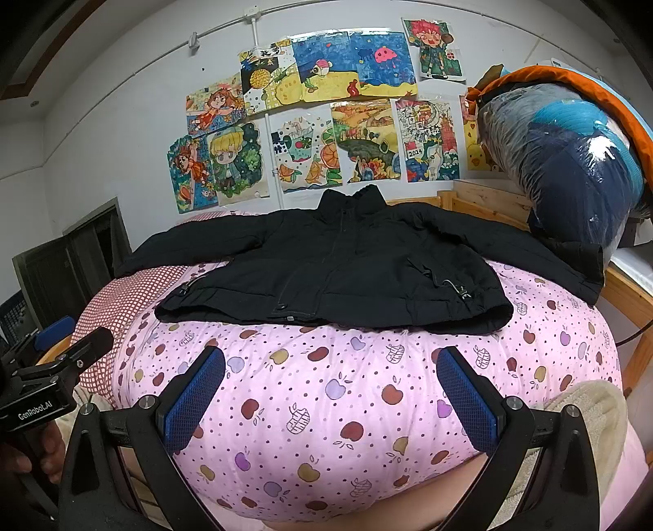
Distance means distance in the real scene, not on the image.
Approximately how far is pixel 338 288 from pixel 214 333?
0.163 metres

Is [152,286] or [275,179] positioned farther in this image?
[275,179]

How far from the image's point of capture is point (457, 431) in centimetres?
18.9

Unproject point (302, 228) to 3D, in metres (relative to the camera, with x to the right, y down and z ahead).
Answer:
(-0.074, -0.144, 0.727)

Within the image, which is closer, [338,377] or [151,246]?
[338,377]

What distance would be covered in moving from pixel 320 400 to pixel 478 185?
87.5 centimetres

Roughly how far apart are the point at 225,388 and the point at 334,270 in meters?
0.212

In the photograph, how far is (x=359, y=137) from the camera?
0.908 metres

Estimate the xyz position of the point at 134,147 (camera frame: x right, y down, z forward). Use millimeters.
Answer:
(-1022, -687, 899)

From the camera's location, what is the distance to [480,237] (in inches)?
16.17

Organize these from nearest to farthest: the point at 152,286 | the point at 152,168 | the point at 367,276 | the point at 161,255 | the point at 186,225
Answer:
the point at 367,276 → the point at 152,286 → the point at 161,255 → the point at 186,225 → the point at 152,168

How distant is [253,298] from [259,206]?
828 mm

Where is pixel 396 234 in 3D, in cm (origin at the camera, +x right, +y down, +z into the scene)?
(16.4, -10.1, 57.0)

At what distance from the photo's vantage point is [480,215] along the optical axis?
719mm

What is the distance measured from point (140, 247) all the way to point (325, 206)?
58.7 centimetres

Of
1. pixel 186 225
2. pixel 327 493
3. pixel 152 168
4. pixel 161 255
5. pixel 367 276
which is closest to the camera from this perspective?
pixel 327 493

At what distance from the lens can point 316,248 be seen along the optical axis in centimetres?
52.6

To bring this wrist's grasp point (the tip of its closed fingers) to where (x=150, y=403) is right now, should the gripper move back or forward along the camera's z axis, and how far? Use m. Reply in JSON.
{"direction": "back", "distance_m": 0.068}

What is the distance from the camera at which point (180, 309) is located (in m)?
0.328

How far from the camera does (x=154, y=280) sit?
455 millimetres

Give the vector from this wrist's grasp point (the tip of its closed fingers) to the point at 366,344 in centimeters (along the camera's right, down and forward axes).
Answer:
(3.8, 3.1, 11.5)

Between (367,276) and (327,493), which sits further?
(367,276)

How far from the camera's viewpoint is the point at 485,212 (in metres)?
0.683

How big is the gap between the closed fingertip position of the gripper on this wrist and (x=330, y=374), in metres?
0.103

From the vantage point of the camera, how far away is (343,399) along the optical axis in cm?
20.1

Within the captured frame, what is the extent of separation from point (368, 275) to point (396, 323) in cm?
8.4

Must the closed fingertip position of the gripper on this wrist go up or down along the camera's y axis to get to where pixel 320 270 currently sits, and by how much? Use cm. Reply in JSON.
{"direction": "up", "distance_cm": 4.6}
